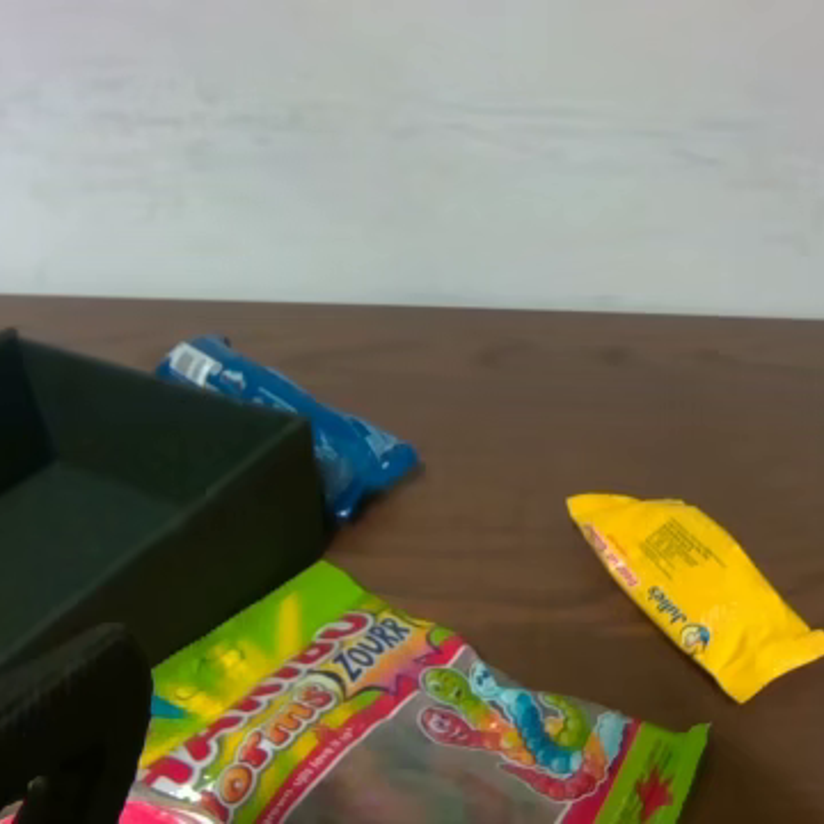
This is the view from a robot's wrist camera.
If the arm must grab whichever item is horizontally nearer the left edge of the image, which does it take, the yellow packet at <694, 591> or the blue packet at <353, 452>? The blue packet
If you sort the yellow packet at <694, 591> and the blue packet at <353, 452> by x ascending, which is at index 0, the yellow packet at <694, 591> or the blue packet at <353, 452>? The blue packet
